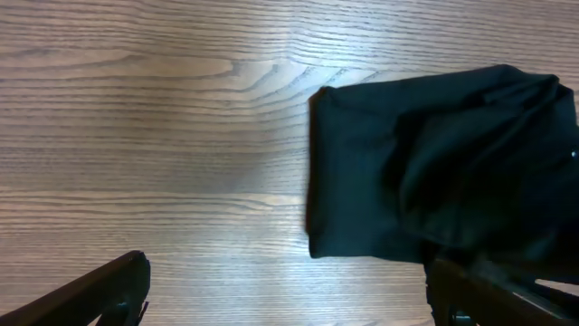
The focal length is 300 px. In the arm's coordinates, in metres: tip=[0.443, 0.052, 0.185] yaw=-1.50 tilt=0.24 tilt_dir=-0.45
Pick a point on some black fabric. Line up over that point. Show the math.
Black fabric: at (445, 171)
Going straight down, the gripper lands at: (265, 150)
Offset right in the picture ≈ 0.179 m
Offset up in the picture ≈ -0.023 m
Picture right, in the arm's axes = (cos(yaw), sin(yaw)) = (cos(-1.50), sin(-1.50)) = (0.071, -0.997)
Picture up, in the arm's axes = (-sin(yaw), cos(yaw)) = (0.997, 0.071)
Move = offset right · picture right + offset up · picture up = 0.179 · (0.071, -0.997) + (-0.023) · (0.997, 0.071) = (-0.010, -0.180) m
Target = tip + move = (0.443, 0.052) + (-0.010, -0.180) = (0.433, -0.128) m
Distance to move = √((-0.010)² + (-0.180)²) = 0.180 m
Lined up before the move (within 0.02 m)? 0.180 ≥ 0.02, so no
